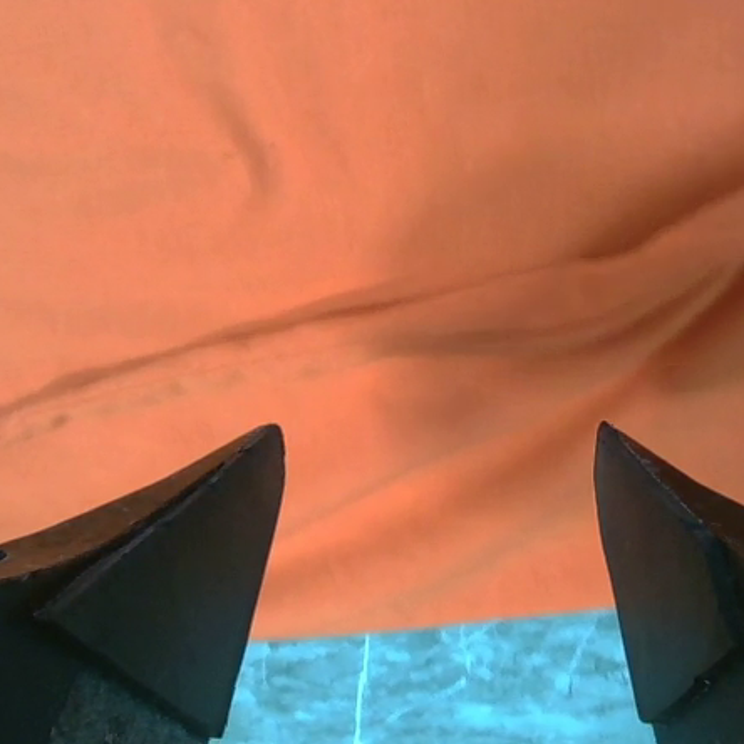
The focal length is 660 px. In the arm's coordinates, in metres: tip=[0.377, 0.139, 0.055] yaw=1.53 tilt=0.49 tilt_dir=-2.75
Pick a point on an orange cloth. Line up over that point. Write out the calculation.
Orange cloth: at (433, 218)
Going straight down, the gripper lands at: (473, 368)
Error right in the picture ≈ -0.010 m
Error up in the picture ≈ 0.042 m
Picture right, in the arm's axes = (cos(yaw), sin(yaw)) = (cos(1.53), sin(1.53)) = (0.041, 0.999)
Picture up, in the arm's axes = (-sin(yaw), cos(yaw)) = (-0.999, 0.041)
Move = error right × picture right + error up × picture up = -0.010 × (0.041, 0.999) + 0.042 × (-0.999, 0.041) = (-0.042, -0.008) m
Goal = tip + move = (0.377, 0.139) + (-0.042, -0.008) = (0.335, 0.131) m
Distance to move = √((-0.042)² + (-0.008)²) = 0.043 m
Lined up already (within 0.02 m)? 0.043 ≥ 0.02, so no
